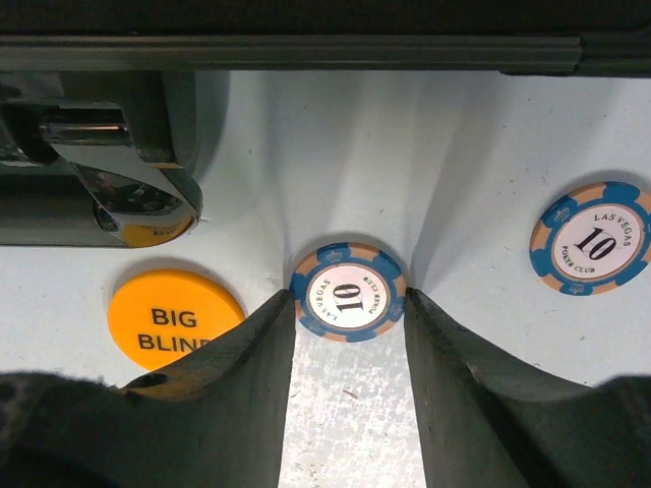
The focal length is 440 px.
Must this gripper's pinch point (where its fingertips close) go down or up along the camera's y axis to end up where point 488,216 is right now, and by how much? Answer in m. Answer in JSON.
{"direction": "up", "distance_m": 0.026}

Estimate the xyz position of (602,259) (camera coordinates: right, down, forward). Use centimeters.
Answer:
(8.8, 0.5, 13.4)

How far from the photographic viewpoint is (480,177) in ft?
0.413

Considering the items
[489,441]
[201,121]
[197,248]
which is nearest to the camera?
[489,441]

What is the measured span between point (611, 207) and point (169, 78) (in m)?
0.124

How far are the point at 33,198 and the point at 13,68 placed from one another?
0.056 m

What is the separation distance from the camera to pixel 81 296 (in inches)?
6.16

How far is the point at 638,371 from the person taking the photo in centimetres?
16.0

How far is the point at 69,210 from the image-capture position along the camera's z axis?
113 millimetres

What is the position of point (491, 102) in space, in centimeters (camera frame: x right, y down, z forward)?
(4.5, -3.8, 11.5)

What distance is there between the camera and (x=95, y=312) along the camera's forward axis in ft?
0.524

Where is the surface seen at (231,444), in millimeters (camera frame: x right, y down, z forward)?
(-14, 30, 66)

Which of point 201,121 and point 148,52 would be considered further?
point 201,121

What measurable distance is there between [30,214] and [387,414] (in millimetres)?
142

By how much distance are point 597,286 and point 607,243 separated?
16 millimetres

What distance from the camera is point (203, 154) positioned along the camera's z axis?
0.419 feet

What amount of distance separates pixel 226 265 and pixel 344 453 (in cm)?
10.6

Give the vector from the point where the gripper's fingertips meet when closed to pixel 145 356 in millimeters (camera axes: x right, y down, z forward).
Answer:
(-75, 24, 17)

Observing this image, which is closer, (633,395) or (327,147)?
(633,395)

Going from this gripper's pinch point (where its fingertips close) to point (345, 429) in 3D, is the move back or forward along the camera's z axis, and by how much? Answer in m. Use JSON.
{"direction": "forward", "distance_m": 0.036}

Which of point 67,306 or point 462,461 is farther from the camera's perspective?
point 67,306

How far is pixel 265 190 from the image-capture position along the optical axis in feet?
0.433

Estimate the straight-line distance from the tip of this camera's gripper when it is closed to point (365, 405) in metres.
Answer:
0.056

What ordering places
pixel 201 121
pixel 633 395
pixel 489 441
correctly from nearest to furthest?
pixel 633 395
pixel 489 441
pixel 201 121

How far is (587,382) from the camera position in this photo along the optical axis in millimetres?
164

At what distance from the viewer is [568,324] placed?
15.1cm

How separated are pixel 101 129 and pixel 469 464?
83 millimetres
